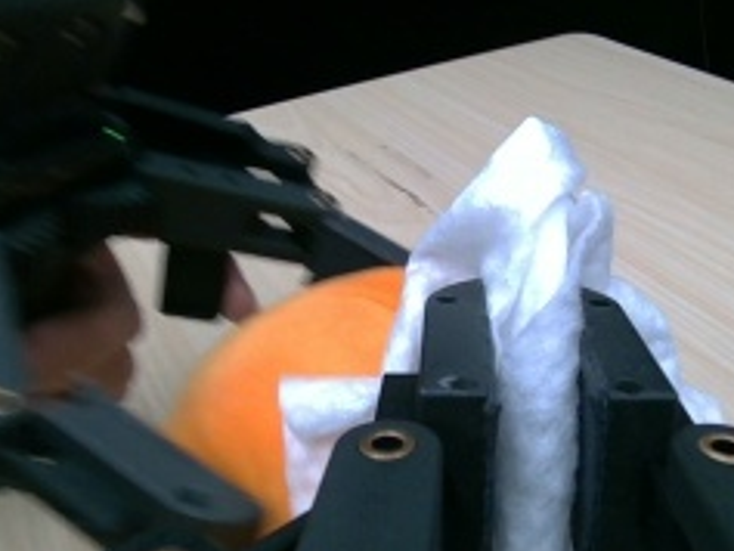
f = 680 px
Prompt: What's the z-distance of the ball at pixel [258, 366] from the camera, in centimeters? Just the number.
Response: 11.9

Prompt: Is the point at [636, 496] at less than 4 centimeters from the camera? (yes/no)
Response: no

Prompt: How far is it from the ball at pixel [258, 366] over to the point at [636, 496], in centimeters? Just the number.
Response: 6.9

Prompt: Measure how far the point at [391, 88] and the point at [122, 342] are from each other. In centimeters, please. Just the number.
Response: 42.3

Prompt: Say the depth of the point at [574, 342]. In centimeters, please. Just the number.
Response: 8.5

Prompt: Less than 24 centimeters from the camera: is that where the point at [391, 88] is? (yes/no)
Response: no

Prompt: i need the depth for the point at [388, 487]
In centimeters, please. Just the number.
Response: 6.0

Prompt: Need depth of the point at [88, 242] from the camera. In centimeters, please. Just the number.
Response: 17.5

